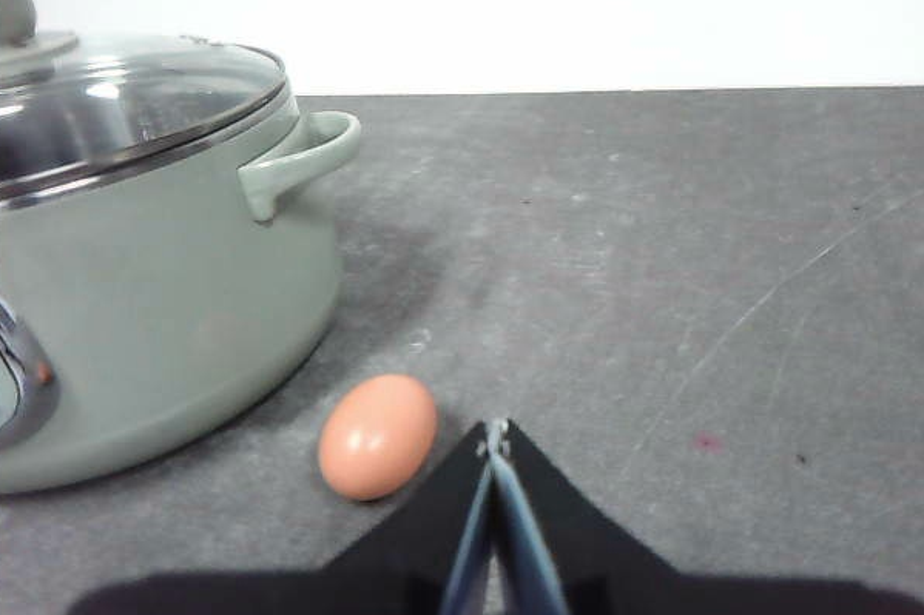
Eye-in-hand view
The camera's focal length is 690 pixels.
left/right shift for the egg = 1.8 inches left
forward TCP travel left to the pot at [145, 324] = 5.2 inches
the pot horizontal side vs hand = Left
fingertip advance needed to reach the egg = 4.9 inches
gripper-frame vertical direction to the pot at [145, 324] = Down
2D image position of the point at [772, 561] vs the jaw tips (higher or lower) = Lower
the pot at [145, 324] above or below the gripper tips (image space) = Above
